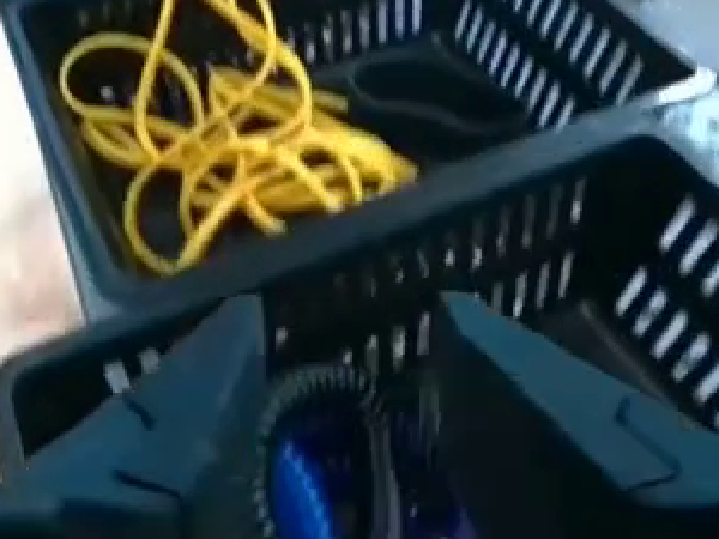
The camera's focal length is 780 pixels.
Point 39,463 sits 6.1 cm from the camera.
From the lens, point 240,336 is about 9.1 cm away.
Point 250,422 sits 9.1 cm from the camera.
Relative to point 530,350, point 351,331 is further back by 10.1 cm.
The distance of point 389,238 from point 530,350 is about 8.8 cm.
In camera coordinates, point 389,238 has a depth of 17.5 cm.
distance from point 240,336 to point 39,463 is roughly 3.3 cm
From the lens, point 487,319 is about 10.0 cm away.
